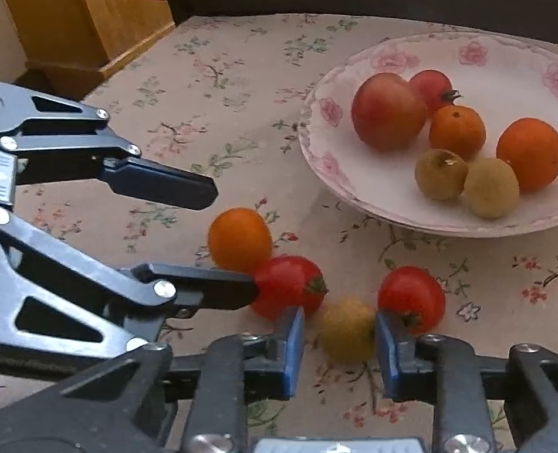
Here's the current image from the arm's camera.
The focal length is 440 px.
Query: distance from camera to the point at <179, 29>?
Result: Looks like 457 mm.
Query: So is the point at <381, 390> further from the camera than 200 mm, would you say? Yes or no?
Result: No.
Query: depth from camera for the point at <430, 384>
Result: About 91 mm from the camera.
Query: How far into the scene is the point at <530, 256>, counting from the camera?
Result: 180 mm, roughly.
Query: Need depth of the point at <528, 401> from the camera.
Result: Approximately 67 mm.
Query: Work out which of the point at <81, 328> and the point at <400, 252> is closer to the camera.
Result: The closer one is the point at <81, 328>.
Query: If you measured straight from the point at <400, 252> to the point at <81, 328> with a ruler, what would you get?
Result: Somewhere around 149 mm.
